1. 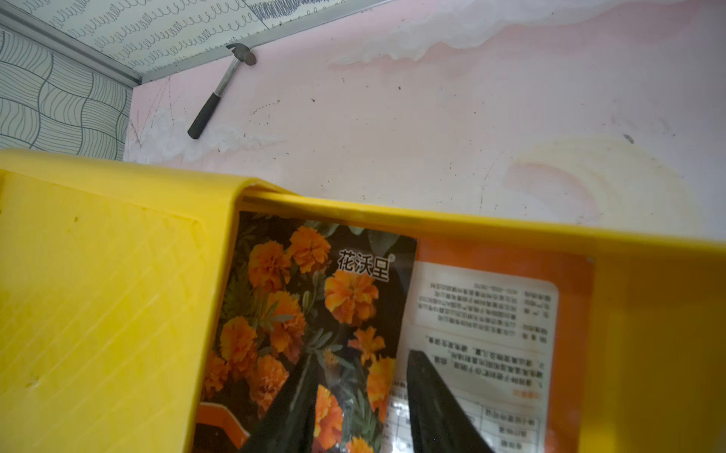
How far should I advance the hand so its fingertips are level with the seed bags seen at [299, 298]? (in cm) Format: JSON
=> {"answer_cm": 3.4}
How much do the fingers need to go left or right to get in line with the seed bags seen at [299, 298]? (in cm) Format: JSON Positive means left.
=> {"left_cm": 3.1}
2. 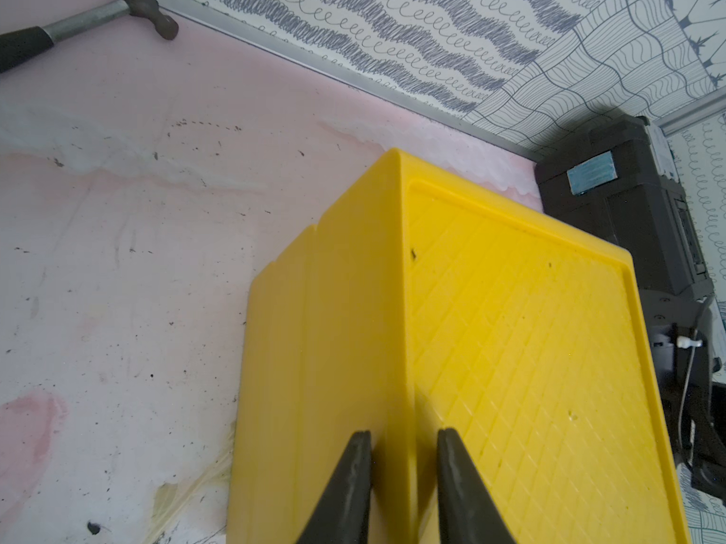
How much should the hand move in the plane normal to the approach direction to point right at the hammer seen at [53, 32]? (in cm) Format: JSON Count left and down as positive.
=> {"left_cm": 25.8, "down_cm": -13.0}
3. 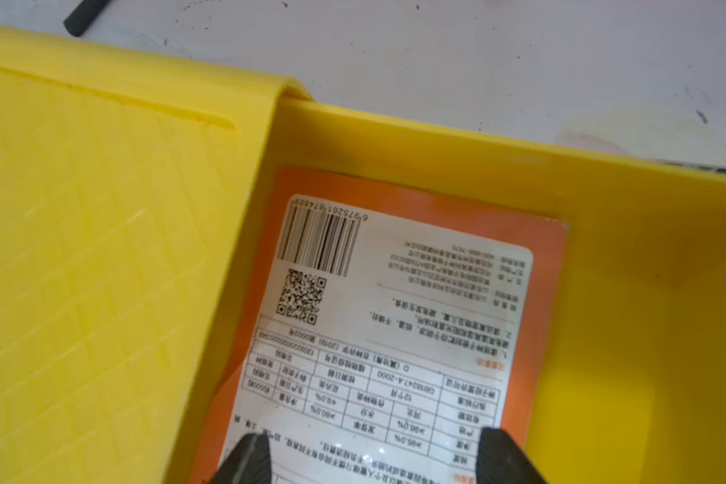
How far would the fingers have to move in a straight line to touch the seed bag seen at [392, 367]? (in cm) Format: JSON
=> {"answer_cm": 5.0}
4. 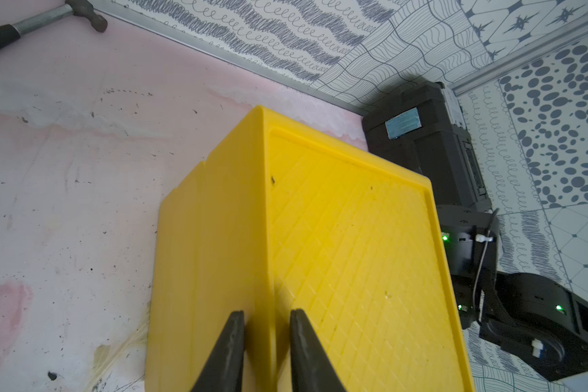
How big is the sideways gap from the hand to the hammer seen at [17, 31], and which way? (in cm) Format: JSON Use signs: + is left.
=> {"left_cm": 25.9}
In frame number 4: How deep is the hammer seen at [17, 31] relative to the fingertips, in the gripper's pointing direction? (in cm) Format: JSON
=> {"answer_cm": 21.9}
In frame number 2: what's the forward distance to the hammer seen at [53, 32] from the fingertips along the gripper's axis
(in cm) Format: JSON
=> {"answer_cm": 21.9}
